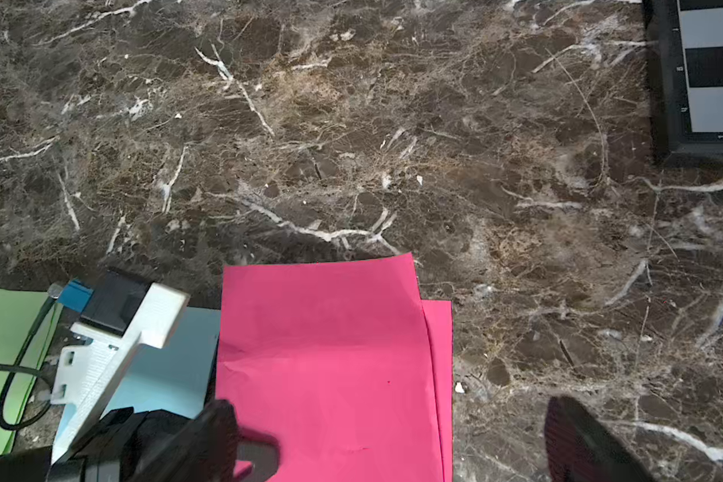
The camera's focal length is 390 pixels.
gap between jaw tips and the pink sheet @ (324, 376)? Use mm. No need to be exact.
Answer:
157
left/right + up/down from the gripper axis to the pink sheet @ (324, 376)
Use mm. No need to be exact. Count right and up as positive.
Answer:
(-39, -112)
